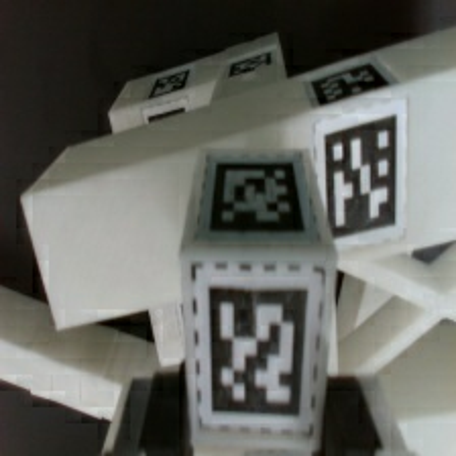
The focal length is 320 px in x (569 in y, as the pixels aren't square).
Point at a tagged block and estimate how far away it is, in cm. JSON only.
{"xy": [259, 261], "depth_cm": 6.1}
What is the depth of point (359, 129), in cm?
9.0
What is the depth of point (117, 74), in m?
0.195
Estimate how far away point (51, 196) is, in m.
0.104
